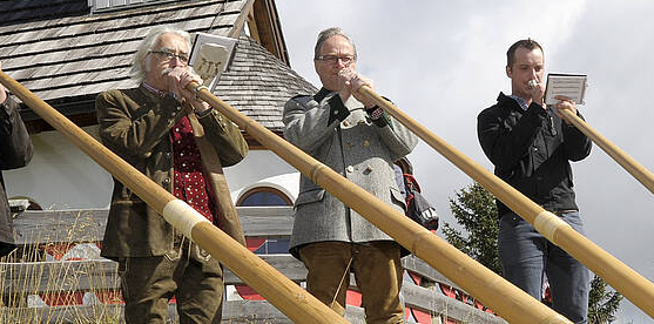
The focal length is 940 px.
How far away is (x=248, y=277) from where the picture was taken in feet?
9.33

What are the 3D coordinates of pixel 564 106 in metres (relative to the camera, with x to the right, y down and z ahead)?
(1.09, -0.26, 4.25)

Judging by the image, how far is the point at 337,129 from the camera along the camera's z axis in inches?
162

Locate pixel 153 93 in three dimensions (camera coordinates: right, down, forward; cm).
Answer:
(-69, -27, 399)

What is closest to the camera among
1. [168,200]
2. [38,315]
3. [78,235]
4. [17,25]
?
[168,200]

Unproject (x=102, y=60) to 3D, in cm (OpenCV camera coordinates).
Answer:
(-265, -120, 1199)

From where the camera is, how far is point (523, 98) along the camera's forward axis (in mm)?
4435

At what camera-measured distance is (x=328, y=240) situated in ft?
12.9

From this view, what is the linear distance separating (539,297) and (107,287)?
3.75 m

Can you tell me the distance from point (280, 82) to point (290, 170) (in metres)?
2.12

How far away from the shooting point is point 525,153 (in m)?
4.22

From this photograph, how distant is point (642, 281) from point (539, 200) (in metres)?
1.19

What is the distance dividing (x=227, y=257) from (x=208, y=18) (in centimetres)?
1037

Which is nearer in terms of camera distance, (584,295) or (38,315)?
(584,295)

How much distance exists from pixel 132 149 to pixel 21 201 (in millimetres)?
3426

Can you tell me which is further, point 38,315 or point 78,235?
point 78,235

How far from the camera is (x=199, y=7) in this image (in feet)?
44.6

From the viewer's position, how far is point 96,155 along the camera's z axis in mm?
3476

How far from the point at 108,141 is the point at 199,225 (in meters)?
0.93

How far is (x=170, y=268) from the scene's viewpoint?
380 centimetres

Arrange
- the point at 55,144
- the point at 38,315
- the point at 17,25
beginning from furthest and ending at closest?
the point at 17,25
the point at 55,144
the point at 38,315

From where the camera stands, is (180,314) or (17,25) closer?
(180,314)

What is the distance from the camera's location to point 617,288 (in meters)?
3.18
